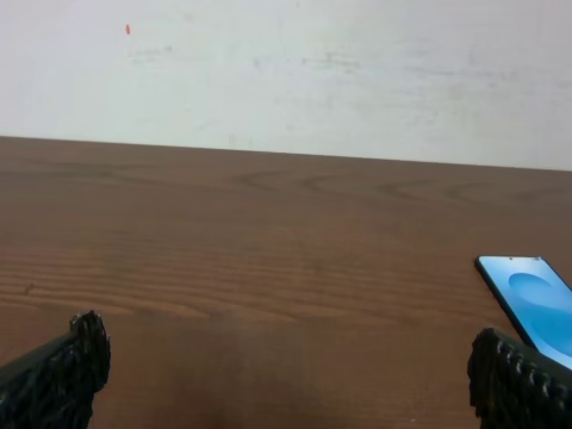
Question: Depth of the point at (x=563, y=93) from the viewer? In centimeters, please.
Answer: 57.4 cm.

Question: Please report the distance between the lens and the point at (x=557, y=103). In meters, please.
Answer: 0.582 m.

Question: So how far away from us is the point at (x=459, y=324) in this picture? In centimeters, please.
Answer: 32.6 cm.

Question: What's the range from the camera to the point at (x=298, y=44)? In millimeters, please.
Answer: 532 mm.

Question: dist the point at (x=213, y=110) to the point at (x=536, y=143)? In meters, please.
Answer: 0.514 m.

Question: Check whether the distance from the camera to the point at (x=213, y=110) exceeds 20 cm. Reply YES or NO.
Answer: YES.

